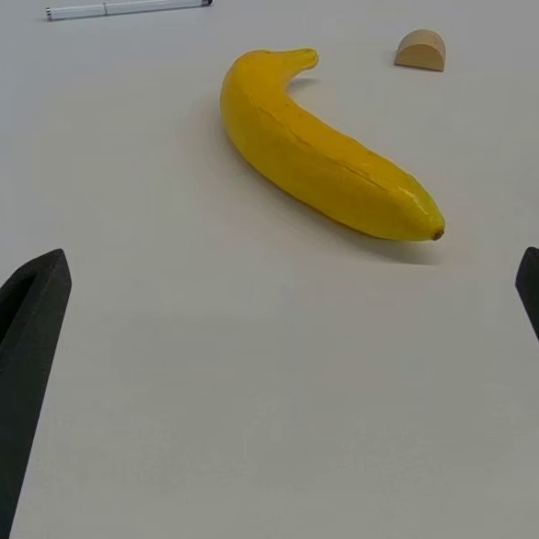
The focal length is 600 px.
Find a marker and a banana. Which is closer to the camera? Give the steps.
Marker: pixel (188, 2), depth ~ 51.4 cm
Banana: pixel (319, 165), depth ~ 28.0 cm
Depths: 28.0 < 51.4
Closer: banana
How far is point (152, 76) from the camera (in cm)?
41.1
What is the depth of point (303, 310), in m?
0.25
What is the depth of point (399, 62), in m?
0.43
